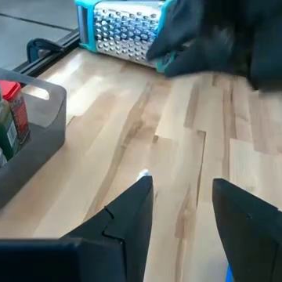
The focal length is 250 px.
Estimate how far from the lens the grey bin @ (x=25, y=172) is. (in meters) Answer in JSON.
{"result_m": 0.329}
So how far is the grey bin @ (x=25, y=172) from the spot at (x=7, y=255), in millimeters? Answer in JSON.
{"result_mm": 318}
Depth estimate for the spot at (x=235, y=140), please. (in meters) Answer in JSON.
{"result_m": 0.451}
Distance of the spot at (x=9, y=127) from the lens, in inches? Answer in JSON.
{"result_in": 12.9}
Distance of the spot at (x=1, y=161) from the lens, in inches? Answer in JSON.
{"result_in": 12.0}
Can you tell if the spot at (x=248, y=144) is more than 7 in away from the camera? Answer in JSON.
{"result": true}
